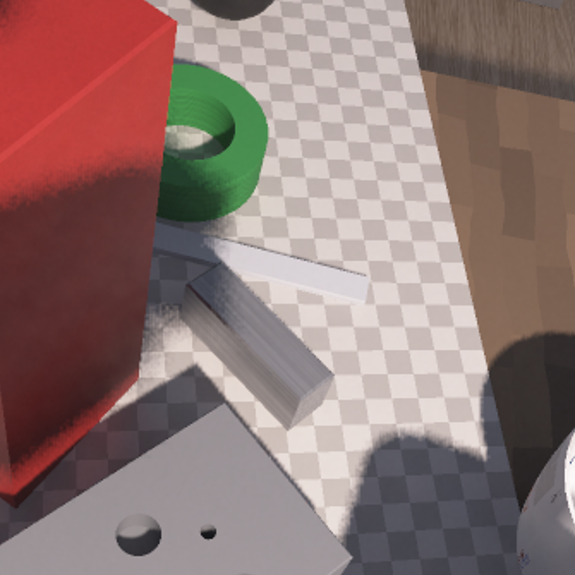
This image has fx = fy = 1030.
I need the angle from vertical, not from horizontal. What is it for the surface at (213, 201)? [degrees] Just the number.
0
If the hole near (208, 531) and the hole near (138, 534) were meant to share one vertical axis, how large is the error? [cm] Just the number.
1.8
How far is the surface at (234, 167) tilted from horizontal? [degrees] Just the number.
1
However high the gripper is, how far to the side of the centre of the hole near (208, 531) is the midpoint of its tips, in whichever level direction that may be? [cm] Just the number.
6.4
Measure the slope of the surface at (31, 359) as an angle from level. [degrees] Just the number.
90
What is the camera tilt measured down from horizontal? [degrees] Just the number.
55
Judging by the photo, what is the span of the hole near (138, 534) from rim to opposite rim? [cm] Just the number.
1.2
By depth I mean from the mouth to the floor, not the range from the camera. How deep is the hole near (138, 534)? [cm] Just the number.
0.9
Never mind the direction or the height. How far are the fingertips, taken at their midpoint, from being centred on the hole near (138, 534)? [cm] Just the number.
6.6
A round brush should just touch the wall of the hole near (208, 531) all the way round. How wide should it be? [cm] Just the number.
0.4
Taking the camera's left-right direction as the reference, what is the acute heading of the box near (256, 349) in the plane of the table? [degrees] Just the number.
47
